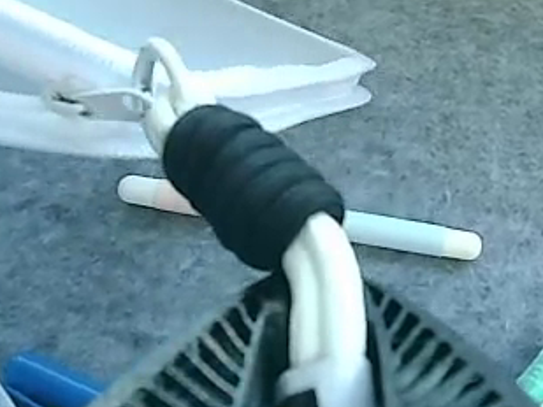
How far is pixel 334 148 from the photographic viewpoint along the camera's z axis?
342 millimetres

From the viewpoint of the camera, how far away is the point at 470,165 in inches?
13.26

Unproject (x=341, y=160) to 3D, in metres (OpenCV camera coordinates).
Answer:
(0.030, -0.018, 0.338)

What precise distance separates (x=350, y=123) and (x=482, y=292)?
0.317ft

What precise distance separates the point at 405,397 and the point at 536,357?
7.74 inches

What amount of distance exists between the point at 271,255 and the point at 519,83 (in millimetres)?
276

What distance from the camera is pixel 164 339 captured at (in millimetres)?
294

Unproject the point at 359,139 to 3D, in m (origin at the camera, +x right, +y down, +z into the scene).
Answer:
(0.038, -0.028, 0.344)

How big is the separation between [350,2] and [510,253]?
6.28 inches

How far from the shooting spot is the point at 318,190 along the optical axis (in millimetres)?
122

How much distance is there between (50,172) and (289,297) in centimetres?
23.5

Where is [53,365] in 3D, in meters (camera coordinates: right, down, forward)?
(-0.072, 0.054, 0.285)

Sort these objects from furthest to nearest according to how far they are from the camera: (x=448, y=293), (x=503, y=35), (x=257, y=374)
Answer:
1. (x=503, y=35)
2. (x=448, y=293)
3. (x=257, y=374)

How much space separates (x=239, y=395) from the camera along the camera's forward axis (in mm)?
102

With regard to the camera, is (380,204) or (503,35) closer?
(380,204)

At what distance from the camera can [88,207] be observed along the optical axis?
0.325 metres

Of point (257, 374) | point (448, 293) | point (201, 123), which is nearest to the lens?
point (257, 374)

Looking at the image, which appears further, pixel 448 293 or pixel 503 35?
pixel 503 35

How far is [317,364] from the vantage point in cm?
10.9

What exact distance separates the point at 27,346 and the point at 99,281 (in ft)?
0.106

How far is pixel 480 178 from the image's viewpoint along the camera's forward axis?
0.333 meters

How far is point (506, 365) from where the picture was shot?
0.288 m
